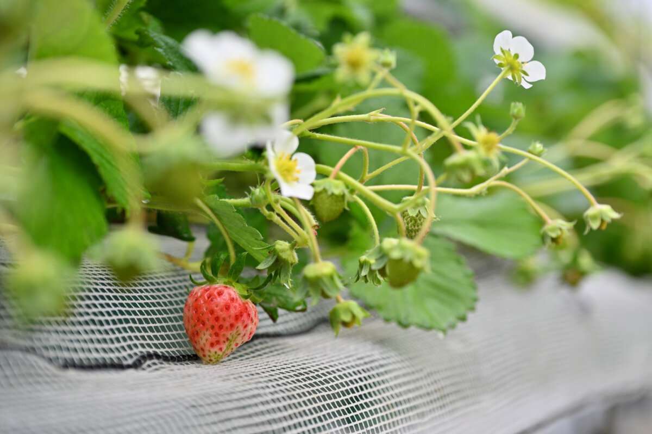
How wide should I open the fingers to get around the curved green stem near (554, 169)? 2 millimeters
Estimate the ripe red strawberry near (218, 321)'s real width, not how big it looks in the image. 32 millimeters
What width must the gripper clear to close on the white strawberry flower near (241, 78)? 30 millimeters
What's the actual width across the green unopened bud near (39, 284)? 19 millimeters
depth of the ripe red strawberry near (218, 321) 374 millimeters
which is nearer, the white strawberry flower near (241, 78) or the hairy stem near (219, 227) the white strawberry flower
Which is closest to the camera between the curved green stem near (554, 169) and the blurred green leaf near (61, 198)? the blurred green leaf
